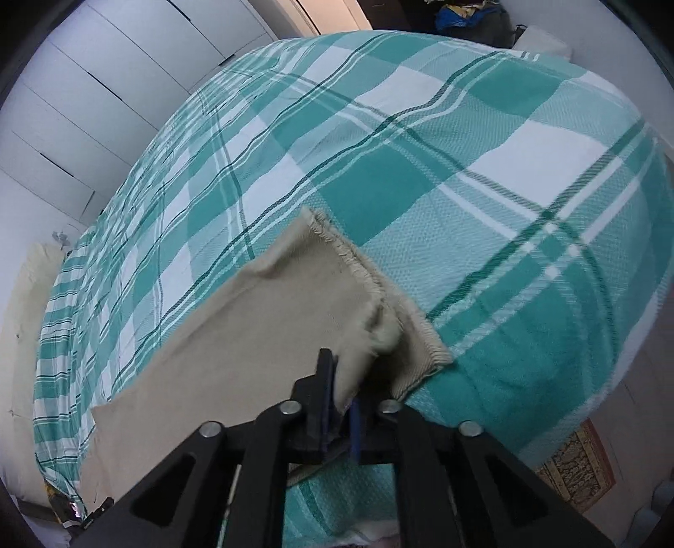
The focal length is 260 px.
Question: So how far away from us is the spot at pixel column 508, row 112 in this picture? Tell me briefly.
Answer: About 12.9 cm from the camera.

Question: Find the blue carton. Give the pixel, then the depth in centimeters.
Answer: The camera can't see the blue carton from here.

